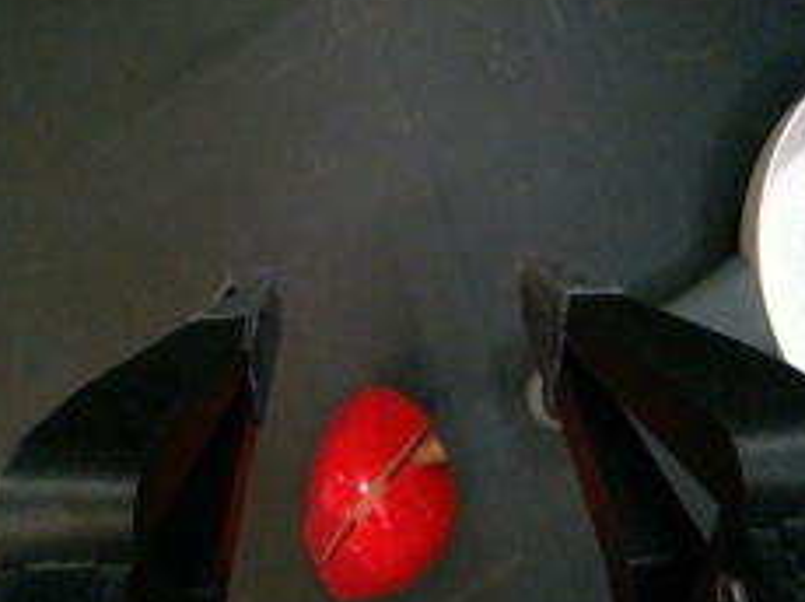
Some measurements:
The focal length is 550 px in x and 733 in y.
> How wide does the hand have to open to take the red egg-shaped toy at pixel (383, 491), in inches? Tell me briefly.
Looks like 1.9 inches.
